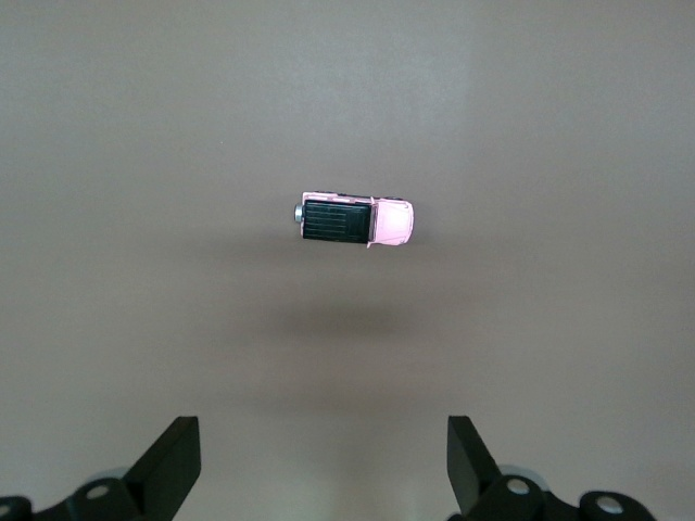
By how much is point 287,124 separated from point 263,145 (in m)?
0.036

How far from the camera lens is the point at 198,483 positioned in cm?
58.0

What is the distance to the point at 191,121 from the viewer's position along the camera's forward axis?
0.468m

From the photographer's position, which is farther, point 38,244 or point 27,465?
point 27,465

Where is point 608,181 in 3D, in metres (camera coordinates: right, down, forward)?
(0.301, -0.097, 0.487)

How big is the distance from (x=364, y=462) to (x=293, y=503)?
0.394ft

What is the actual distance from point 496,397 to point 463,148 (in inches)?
12.79

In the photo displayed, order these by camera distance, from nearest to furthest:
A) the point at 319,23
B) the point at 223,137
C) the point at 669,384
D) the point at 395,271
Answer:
the point at 319,23 < the point at 223,137 < the point at 395,271 < the point at 669,384

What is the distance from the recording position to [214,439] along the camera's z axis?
1.858 feet

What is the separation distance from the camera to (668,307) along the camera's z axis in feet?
1.724

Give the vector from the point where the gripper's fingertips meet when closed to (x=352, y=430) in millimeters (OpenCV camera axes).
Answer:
(12, 160, 401)

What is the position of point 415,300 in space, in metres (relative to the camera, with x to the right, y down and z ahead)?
(0.080, 0.043, 0.522)

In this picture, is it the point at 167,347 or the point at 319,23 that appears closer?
the point at 319,23

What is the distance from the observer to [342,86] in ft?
1.511

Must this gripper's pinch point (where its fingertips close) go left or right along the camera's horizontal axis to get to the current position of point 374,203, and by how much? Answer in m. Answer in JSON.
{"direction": "right", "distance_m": 0.035}

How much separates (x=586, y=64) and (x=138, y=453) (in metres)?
0.737

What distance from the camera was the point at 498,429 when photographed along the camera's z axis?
56.6cm

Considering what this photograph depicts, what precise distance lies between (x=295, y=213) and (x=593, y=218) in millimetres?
351

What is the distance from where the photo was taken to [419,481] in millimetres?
587

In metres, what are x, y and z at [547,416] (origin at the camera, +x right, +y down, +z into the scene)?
(0.265, 0.203, 0.562)

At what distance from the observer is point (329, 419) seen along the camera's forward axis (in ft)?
1.841

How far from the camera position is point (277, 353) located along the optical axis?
53.8 cm

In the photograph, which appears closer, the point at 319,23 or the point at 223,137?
the point at 319,23

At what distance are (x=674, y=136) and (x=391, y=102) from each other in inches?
12.82

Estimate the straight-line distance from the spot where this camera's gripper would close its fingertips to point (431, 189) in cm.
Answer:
37.3

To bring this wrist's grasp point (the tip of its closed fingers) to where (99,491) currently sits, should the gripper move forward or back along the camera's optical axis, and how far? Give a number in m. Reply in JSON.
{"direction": "back", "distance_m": 0.060}

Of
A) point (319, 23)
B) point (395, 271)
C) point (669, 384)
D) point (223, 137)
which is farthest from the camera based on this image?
point (669, 384)
